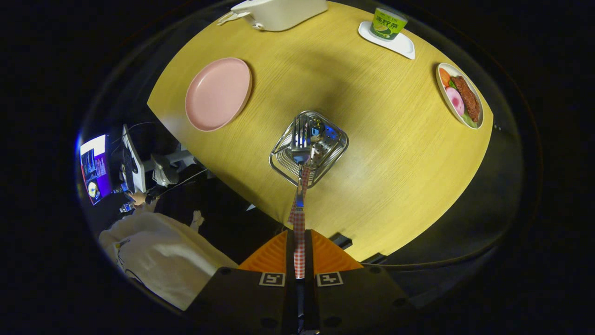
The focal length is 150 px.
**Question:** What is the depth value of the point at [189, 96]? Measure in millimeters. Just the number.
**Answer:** 253

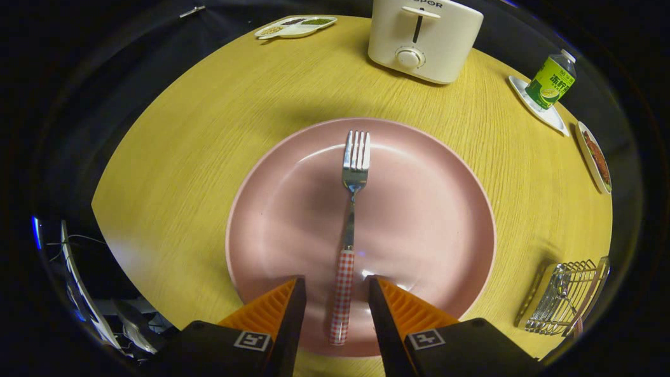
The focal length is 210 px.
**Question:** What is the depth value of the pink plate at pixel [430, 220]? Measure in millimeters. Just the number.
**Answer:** 151

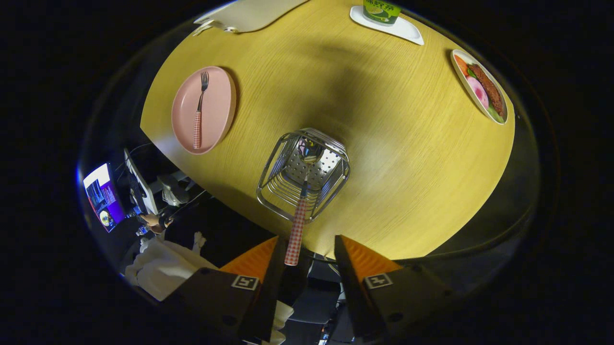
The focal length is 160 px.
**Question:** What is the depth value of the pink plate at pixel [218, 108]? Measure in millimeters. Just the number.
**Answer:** 224

